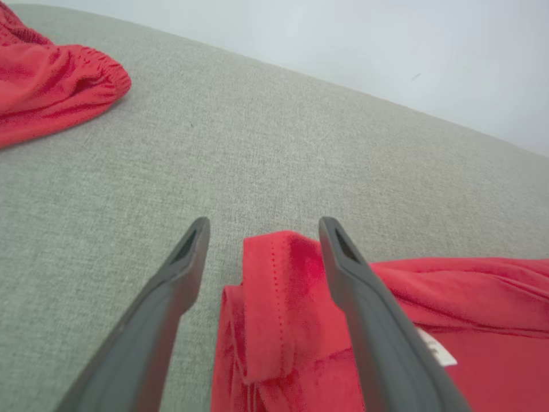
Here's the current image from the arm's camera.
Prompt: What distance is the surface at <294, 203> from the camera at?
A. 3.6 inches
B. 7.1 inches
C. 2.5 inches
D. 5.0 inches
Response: B. 7.1 inches

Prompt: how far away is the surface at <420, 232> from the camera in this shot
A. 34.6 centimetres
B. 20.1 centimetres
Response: B. 20.1 centimetres

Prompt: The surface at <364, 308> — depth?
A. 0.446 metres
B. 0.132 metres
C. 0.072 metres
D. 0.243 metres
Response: C. 0.072 metres

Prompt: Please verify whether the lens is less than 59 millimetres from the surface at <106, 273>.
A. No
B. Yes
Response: A. No

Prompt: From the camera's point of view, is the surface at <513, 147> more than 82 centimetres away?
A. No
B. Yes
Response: A. No

